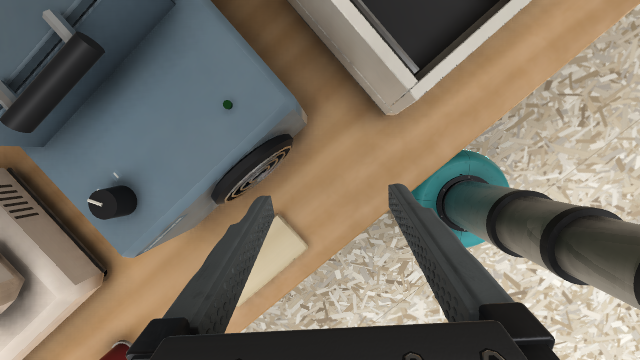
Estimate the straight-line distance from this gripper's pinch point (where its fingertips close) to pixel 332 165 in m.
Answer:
0.18

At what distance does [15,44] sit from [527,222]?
2.353ft

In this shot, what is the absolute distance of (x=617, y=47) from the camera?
1.09m

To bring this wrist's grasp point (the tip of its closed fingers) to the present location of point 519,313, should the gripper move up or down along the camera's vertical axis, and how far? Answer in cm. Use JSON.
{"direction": "down", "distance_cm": 2.1}

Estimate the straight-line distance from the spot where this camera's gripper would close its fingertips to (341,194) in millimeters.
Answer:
184

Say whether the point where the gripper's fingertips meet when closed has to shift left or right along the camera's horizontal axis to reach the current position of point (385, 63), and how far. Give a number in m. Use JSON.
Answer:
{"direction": "right", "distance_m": 0.052}

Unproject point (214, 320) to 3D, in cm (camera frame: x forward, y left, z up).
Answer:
(8.2, 3.6, -4.8)

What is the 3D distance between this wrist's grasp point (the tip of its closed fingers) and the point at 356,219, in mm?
195

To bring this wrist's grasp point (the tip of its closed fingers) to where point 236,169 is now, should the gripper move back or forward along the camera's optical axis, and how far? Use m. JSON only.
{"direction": "forward", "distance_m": 0.062}

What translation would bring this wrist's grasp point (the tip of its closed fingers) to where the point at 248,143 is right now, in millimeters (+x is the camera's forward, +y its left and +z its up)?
(56, 74, 49)

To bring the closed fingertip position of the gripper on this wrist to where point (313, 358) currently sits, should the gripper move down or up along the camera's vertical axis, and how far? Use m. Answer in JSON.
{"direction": "down", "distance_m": 0.023}

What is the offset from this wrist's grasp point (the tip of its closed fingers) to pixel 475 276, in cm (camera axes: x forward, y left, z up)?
(-8.9, -4.4, -1.7)

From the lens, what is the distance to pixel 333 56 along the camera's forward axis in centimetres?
33.2

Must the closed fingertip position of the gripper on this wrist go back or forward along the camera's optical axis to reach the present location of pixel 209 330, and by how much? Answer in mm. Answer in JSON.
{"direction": "back", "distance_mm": 89}

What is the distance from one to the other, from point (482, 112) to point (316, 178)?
24.6 cm

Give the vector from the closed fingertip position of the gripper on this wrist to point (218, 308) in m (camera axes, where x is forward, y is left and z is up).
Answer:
(-0.081, 0.043, -0.032)

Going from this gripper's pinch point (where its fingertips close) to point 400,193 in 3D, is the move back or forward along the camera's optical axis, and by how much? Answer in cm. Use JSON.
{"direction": "back", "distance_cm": 2.3}

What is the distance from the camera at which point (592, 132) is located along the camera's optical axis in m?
1.13

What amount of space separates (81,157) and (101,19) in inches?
5.09

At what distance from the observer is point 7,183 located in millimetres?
348
